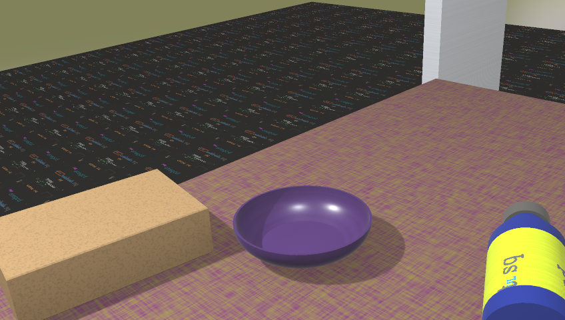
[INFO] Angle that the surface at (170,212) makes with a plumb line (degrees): 90
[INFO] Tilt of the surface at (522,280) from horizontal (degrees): 13
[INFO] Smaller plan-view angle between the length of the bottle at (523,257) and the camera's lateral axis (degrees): 70
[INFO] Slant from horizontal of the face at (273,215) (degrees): 38
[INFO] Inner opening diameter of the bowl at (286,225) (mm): 95
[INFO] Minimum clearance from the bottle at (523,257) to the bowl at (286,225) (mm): 77
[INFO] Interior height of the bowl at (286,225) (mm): 21
